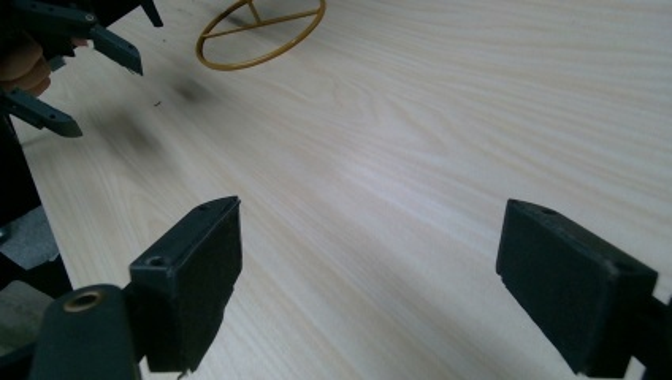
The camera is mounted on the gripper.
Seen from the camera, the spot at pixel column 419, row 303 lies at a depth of 17.4 cm.
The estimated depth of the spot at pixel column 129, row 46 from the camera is 27.2 cm.
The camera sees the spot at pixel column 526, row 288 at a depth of 8.6 cm.
